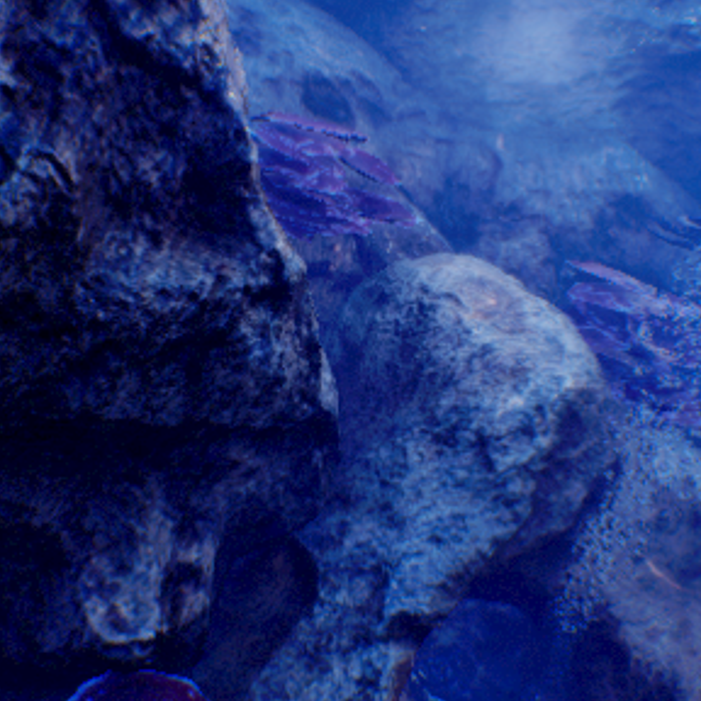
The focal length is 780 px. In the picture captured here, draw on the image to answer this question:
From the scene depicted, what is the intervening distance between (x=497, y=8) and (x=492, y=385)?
4582 millimetres

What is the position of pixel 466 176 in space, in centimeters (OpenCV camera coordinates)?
(108, -163, 716)

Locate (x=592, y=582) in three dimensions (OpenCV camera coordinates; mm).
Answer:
(1442, 1369, 4691)

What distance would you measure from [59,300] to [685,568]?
4276mm

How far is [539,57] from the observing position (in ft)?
23.5

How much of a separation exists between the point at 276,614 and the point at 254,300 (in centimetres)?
161

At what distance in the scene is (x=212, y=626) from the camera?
3.73 metres

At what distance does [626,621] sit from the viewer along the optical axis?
459 cm

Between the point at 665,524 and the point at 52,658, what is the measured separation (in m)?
3.80

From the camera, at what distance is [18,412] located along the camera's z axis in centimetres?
242

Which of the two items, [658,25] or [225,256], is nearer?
[225,256]

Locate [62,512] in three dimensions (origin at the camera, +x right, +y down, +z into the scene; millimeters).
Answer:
(-1075, 597, 2930)

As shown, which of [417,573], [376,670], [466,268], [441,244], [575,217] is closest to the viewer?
[376,670]

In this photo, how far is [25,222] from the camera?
2.08 meters

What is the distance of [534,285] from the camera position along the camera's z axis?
659 centimetres

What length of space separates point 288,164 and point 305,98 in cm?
140

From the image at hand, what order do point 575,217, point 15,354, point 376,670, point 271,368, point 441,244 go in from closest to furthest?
1. point 15,354
2. point 271,368
3. point 376,670
4. point 441,244
5. point 575,217

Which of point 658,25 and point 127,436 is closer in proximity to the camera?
point 127,436

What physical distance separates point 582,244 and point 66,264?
18.8 ft

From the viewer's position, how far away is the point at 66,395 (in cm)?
250

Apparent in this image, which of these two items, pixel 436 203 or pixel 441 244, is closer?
pixel 441 244

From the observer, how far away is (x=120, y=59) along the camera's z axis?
2553 mm

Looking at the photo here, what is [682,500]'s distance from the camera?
5138 mm
